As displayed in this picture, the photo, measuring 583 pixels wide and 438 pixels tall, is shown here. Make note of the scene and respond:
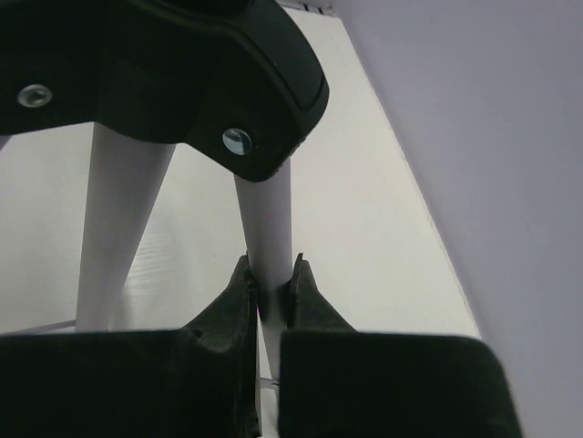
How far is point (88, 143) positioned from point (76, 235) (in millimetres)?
97

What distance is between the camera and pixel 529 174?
383mm

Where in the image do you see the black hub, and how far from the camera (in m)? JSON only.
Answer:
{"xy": [183, 74], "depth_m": 0.072}

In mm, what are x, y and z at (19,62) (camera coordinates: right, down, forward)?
(-48, -27, 61)

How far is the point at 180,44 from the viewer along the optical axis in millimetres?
68

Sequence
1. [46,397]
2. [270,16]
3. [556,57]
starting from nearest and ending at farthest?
1. [46,397]
2. [270,16]
3. [556,57]

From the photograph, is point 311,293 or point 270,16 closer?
point 270,16

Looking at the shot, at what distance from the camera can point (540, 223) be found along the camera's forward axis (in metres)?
0.377

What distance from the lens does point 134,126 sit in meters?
0.081

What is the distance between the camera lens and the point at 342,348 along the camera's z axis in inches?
1.29

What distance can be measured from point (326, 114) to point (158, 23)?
0.461 metres

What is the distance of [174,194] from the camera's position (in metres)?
0.360

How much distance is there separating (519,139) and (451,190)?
10.6 cm

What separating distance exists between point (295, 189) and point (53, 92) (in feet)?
1.180

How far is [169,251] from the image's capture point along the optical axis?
0.334 meters

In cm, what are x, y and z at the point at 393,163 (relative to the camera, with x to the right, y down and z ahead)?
(14.5, -8.3, 52.0)

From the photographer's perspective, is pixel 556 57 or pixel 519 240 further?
pixel 519 240

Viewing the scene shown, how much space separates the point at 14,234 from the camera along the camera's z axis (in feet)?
0.943
